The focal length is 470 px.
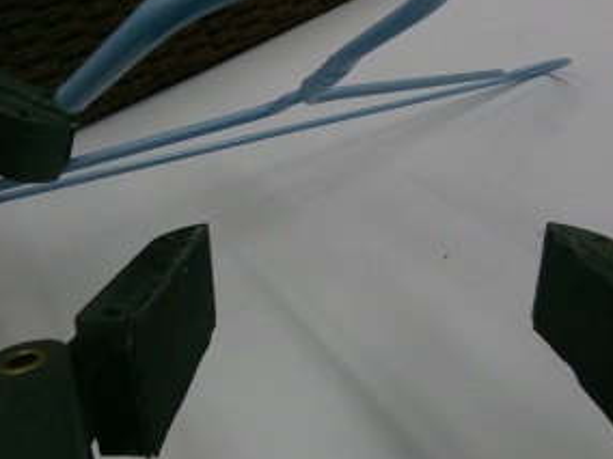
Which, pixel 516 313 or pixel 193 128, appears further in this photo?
pixel 193 128

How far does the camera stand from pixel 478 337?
0.569ft

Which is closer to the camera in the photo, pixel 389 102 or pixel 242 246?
pixel 242 246

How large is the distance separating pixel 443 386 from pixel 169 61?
30.9 cm

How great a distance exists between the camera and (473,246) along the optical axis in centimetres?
20.3

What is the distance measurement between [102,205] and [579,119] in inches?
10.83

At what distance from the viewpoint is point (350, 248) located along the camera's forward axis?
218 mm

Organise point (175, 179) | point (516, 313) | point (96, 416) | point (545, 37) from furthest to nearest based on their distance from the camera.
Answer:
point (545, 37) → point (175, 179) → point (516, 313) → point (96, 416)

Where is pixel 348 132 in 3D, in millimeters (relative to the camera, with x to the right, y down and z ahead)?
(26, -59, 283)

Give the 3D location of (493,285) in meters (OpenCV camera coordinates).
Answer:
(0.076, 0.023, 0.188)

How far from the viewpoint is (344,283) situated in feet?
0.672

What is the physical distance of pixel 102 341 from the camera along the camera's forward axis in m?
0.067

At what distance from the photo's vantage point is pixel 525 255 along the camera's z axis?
19.4cm

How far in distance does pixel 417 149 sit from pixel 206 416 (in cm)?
17.1

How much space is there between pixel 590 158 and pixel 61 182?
0.307 metres

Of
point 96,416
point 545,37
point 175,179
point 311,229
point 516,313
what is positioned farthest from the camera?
point 545,37

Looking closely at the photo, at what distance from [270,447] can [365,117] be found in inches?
7.83

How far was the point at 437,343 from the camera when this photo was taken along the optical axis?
0.176 metres

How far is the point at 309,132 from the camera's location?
292mm

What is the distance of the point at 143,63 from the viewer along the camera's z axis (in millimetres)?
351

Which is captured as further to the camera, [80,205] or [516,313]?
[80,205]

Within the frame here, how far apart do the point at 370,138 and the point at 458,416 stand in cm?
16.7

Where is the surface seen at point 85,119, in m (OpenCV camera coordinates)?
(-0.161, -0.081, 0.350)
